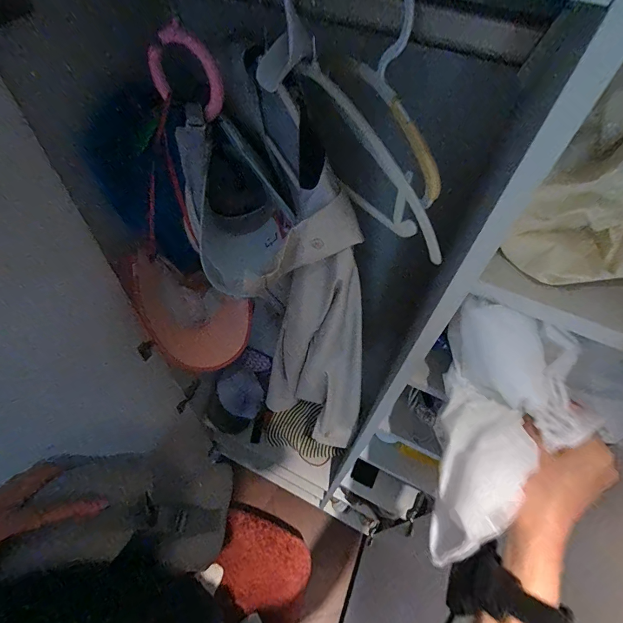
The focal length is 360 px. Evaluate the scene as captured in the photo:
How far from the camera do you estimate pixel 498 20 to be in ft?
0.969

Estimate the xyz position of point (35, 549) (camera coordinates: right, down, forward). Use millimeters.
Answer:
(-232, 200, 300)

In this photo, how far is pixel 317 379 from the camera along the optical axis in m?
0.671

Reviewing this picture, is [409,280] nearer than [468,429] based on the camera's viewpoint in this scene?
No

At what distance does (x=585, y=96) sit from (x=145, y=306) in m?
0.727

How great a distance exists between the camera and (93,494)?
1.095 feet

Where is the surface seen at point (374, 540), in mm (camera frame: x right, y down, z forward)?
(269, 969, 1515)

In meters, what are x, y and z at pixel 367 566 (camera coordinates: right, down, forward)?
(0.233, 1.054, 1.477)

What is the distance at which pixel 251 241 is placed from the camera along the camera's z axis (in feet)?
2.045

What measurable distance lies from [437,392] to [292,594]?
1.111m

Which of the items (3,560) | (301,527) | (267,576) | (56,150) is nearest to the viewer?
(3,560)

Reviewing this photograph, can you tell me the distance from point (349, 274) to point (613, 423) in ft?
1.039

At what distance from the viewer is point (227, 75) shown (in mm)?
441

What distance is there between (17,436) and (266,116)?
0.816m

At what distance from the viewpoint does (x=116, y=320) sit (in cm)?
71.5

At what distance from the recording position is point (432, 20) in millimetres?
310

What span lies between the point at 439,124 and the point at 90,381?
81.2 cm

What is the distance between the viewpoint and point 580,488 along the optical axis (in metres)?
0.293

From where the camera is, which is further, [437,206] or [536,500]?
[437,206]

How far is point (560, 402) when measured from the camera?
1.025 ft

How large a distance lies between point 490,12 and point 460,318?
0.876ft

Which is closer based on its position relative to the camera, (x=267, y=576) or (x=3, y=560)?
(x=3, y=560)

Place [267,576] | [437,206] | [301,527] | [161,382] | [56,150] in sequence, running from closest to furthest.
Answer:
[437,206]
[56,150]
[161,382]
[267,576]
[301,527]
